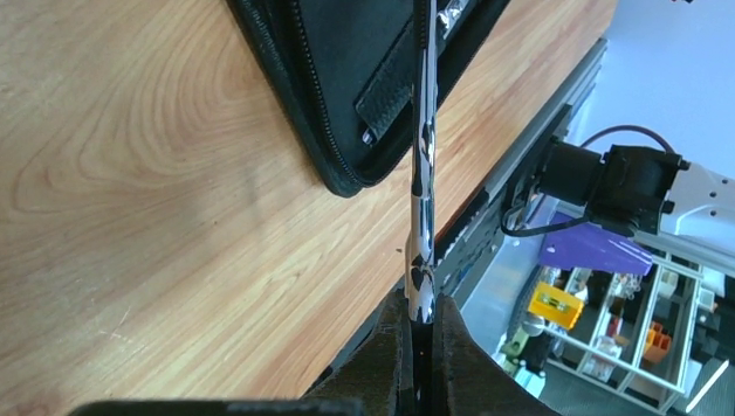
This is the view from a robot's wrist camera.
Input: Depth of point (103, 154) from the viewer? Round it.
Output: Somewhere near 12 cm.
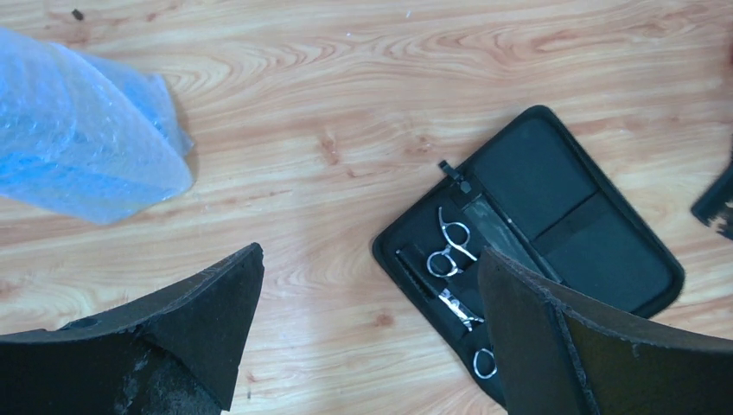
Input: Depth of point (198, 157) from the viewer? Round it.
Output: Somewhere near 34 cm.
